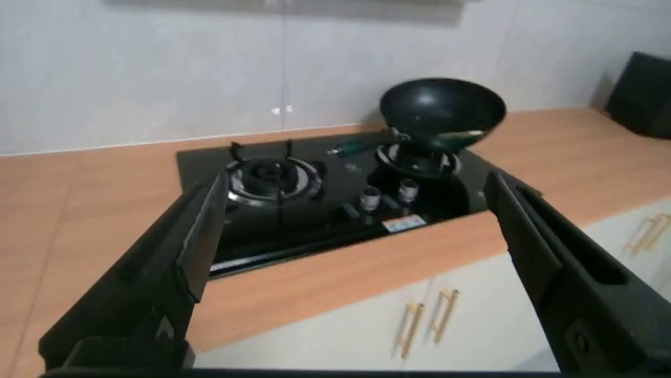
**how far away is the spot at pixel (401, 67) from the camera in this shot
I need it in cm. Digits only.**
92.2

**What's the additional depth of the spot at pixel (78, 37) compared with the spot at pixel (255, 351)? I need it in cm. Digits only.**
18.0

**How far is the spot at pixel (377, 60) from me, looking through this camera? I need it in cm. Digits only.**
88.7

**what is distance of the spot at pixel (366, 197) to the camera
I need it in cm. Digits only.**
62.4

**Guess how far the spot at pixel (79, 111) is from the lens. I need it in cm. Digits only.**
67.2

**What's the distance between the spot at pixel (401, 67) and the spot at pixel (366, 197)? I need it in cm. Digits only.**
46.8

